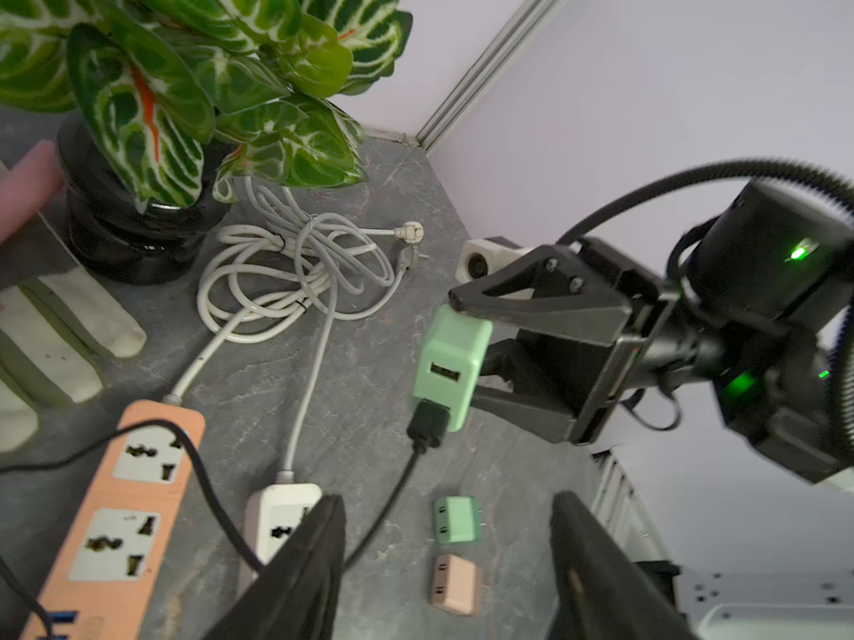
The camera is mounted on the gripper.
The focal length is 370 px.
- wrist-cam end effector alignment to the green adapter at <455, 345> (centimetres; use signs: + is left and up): -0.5, +1.3
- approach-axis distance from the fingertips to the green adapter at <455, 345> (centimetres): 5.4
